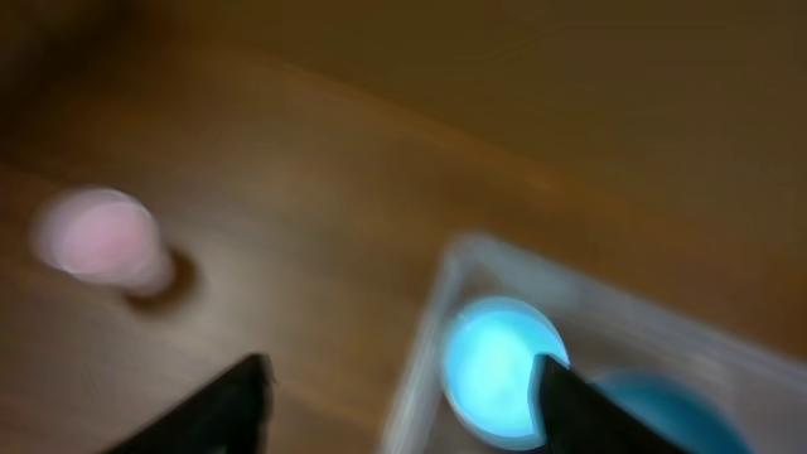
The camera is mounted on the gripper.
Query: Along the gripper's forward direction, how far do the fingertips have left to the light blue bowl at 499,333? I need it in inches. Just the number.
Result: 9.9
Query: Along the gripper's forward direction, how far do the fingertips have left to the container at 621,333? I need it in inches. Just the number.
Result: 11.2
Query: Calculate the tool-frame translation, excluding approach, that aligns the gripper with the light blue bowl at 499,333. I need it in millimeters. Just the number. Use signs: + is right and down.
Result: (95, 204)
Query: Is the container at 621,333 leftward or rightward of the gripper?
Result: right
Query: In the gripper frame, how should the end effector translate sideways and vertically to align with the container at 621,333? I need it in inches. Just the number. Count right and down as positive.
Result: (9.5, 9.2)
